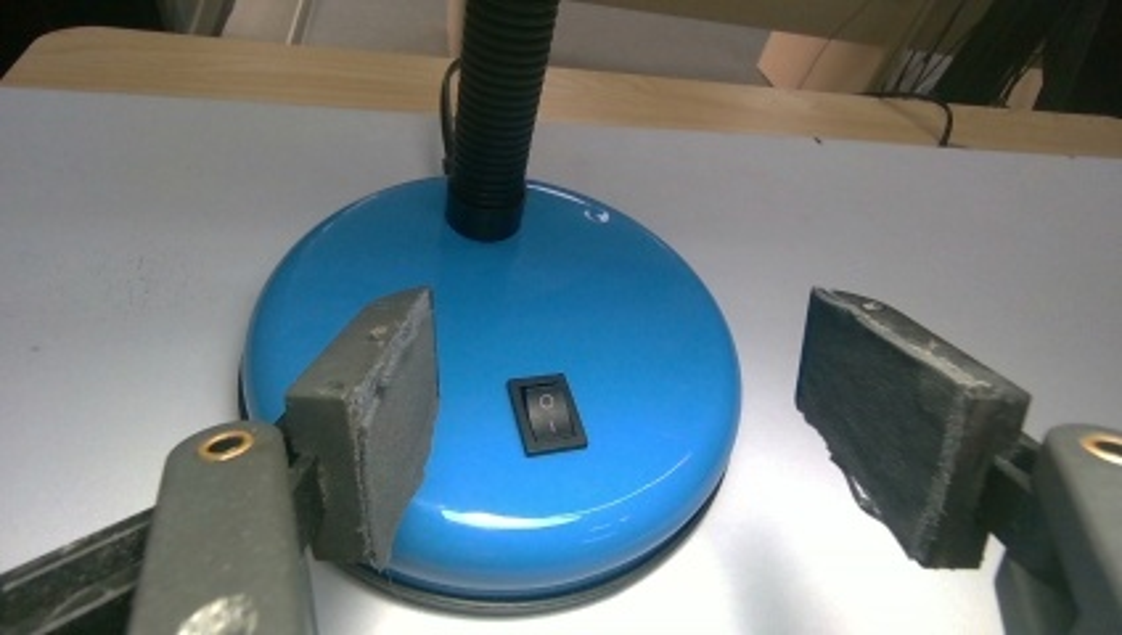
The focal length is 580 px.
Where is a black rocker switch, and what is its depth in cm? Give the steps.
Position in the image: (546, 416)
Opposite edges: (536, 376), (557, 450)
Apparent span = sqrt((557 - 536)**2 + (450 - 376)**2) = 77 px
True span ~ 2.0 cm
Depth = focal length * true span / apparent span = 580 * 2.0 / 77 = 15.1 cm
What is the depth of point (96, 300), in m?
0.167
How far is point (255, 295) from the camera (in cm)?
18.0
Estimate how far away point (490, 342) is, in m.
0.152
